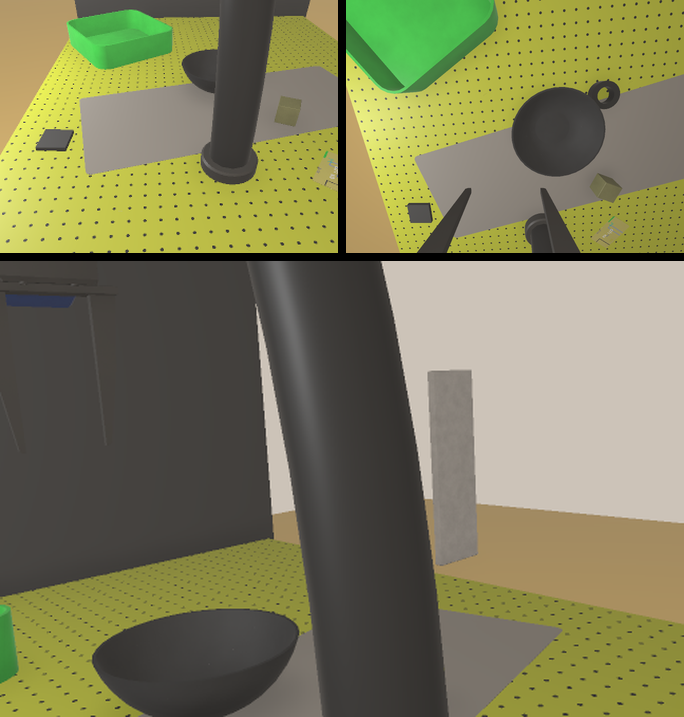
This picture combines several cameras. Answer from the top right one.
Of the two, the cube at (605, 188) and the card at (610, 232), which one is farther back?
It's the card.
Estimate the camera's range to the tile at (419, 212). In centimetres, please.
It's roughly 39.8 centimetres from the lens.
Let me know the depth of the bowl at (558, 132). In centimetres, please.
Estimated at 35.1 centimetres.
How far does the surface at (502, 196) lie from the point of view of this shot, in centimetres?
39.5 centimetres from the camera.
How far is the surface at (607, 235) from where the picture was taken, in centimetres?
Somewhere near 42.2 centimetres.
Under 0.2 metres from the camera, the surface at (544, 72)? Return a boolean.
False
